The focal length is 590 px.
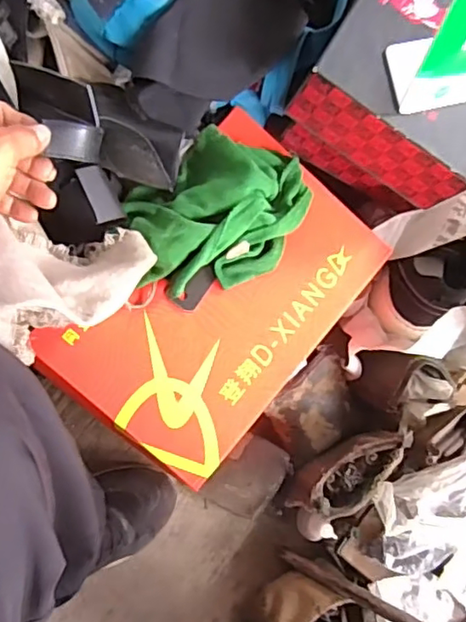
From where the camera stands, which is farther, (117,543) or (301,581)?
(301,581)

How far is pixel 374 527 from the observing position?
64.6cm

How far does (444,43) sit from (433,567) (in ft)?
1.644

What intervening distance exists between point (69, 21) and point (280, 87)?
20.3 centimetres

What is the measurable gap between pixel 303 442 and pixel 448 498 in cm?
15.8

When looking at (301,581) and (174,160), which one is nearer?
(174,160)

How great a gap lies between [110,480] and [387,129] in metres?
0.435

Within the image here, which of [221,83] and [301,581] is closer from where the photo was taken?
[221,83]

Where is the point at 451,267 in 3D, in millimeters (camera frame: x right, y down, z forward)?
(261, -48, 734)

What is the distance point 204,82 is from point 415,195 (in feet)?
0.749

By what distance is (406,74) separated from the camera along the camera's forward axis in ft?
1.691

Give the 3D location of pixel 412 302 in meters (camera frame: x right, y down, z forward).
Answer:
(0.201, -0.006, 0.681)

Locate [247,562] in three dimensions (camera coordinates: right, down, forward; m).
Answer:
(0.016, 0.299, 0.673)

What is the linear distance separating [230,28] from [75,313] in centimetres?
28.1

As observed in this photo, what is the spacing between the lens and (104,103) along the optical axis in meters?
0.549

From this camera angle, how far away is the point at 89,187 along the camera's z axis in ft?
1.696

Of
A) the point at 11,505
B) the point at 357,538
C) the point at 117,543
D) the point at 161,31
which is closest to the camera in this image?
the point at 11,505

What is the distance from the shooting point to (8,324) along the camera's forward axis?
0.421 meters

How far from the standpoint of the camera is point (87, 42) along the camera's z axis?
0.561 metres

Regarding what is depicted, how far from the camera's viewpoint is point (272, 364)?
59.2 centimetres

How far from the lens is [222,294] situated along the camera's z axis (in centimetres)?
57.9

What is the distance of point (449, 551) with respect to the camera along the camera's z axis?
0.626 meters

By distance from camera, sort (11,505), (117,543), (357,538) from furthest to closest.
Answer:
(357,538) > (117,543) > (11,505)
